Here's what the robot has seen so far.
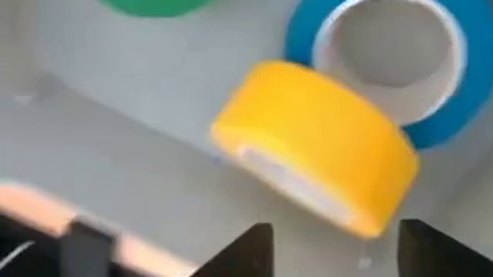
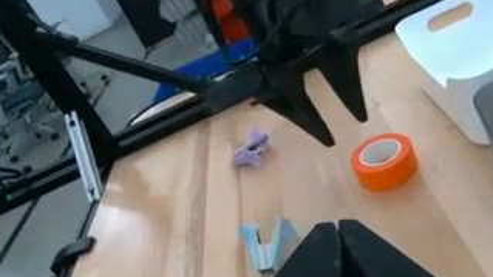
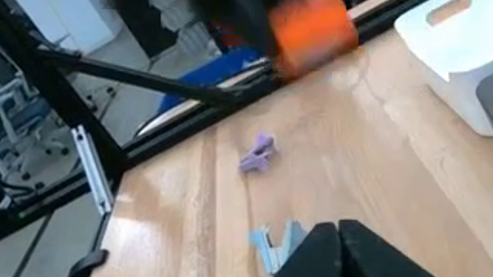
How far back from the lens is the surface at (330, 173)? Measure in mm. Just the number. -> 543
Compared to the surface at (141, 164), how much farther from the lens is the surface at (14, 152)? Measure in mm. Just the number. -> 2934
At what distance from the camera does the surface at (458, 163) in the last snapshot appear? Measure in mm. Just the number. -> 446
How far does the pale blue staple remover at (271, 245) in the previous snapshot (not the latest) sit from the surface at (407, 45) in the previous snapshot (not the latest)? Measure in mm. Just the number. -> 274
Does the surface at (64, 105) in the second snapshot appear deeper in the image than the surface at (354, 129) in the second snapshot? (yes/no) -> yes
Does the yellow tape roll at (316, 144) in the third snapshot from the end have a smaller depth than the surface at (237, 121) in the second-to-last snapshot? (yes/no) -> yes
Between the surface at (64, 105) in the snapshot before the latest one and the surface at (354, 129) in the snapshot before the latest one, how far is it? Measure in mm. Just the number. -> 468
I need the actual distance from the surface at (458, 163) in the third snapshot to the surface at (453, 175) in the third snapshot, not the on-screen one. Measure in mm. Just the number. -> 17
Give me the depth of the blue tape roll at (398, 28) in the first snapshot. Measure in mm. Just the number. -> 165
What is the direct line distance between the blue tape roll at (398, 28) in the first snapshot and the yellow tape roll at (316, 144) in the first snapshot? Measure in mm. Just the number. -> 57
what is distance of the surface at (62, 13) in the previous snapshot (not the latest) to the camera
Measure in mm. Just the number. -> 5130
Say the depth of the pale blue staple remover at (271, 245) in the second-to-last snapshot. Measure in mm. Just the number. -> 456
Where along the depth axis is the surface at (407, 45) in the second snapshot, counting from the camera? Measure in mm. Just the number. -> 550
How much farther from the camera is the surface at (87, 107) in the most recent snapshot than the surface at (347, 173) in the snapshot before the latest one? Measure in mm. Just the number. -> 298
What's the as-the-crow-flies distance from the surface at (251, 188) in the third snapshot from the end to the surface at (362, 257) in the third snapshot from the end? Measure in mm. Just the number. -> 52
